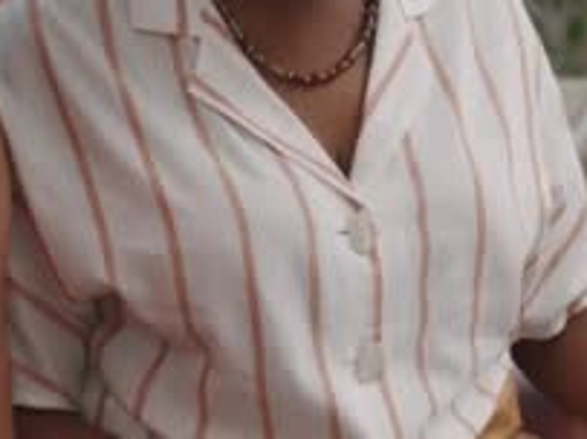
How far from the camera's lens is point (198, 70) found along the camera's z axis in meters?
1.42

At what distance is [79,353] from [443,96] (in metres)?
0.28

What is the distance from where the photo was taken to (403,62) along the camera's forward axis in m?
1.48

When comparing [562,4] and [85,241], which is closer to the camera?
[85,241]

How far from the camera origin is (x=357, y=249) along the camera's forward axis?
140cm

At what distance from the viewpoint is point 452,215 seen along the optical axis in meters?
1.44

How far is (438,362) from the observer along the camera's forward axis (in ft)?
4.79

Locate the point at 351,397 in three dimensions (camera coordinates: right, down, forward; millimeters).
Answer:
(34, 105, 1408)

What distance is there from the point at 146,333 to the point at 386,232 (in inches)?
6.1

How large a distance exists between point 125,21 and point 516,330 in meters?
0.33

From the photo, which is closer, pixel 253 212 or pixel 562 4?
pixel 253 212

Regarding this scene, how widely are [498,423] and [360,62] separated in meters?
0.25

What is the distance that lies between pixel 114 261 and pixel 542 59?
1.14ft

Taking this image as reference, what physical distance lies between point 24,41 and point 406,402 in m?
0.32

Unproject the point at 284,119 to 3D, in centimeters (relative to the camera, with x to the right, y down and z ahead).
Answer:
(-1, -6, 141)

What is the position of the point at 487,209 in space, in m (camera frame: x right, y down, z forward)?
(0.12, -0.01, 1.45)

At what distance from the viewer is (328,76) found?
1.46m

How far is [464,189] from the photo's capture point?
1443mm

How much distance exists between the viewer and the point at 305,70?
1.46 m

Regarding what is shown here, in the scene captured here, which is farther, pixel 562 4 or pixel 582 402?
pixel 562 4

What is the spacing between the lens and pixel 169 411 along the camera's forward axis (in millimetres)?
1426
